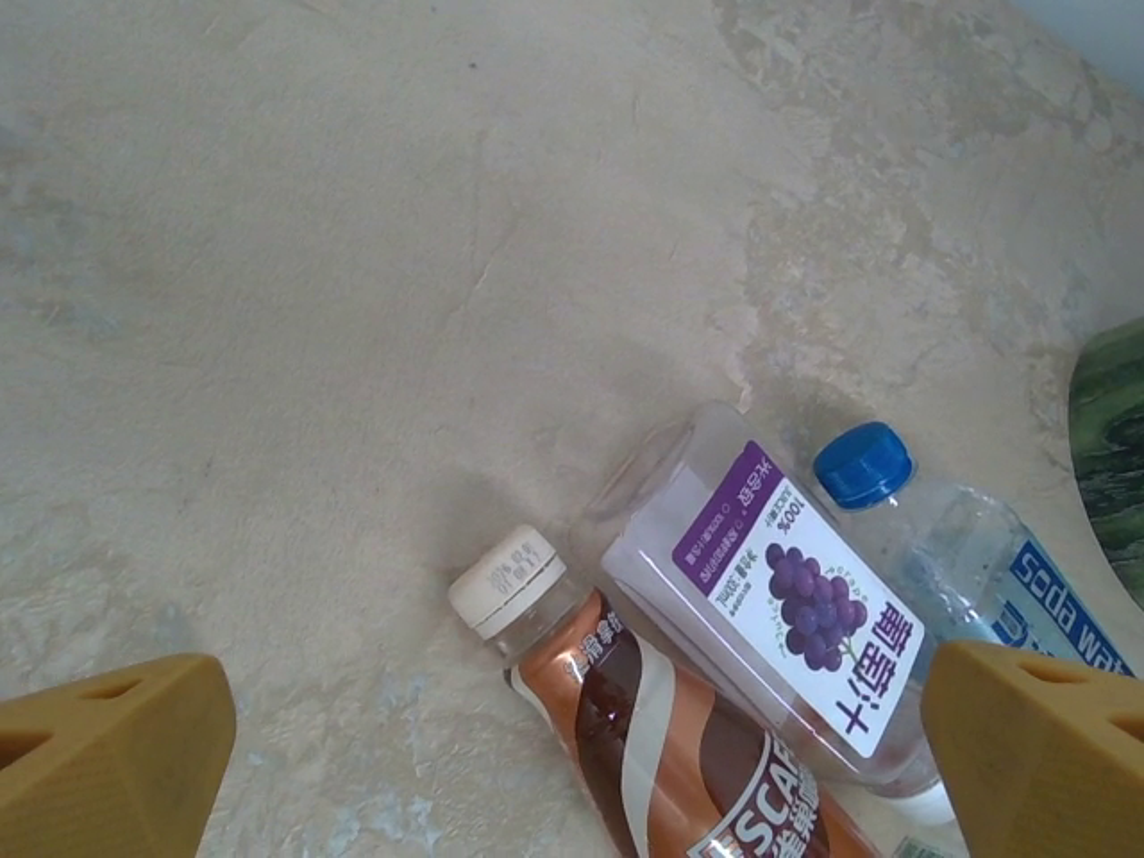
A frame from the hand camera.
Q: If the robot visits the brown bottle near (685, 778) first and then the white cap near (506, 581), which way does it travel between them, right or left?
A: left
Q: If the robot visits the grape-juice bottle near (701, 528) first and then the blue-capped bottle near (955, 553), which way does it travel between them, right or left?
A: right
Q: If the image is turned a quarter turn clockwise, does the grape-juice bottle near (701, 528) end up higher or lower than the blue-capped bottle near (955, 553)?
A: higher
